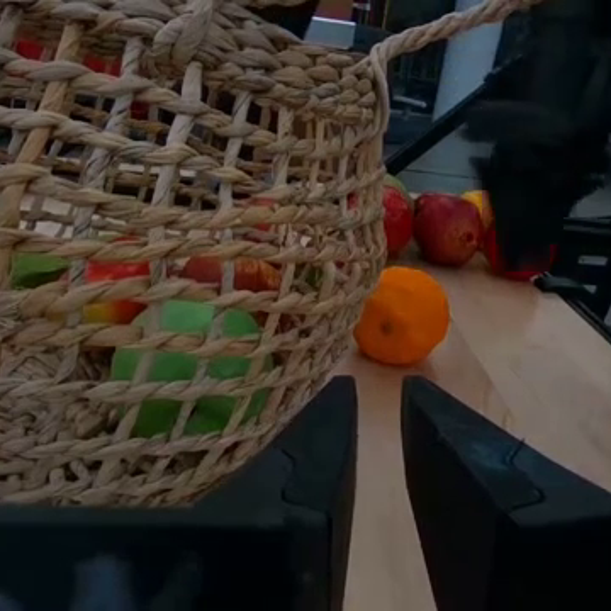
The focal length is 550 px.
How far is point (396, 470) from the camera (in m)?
0.326
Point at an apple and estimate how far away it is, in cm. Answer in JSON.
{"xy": [447, 223], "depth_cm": 62.8}
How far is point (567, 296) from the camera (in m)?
0.606
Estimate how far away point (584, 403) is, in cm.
41.6
